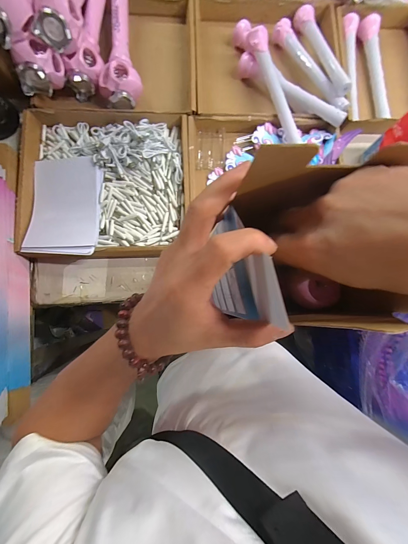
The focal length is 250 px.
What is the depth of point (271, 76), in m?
0.591
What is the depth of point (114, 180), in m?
0.559
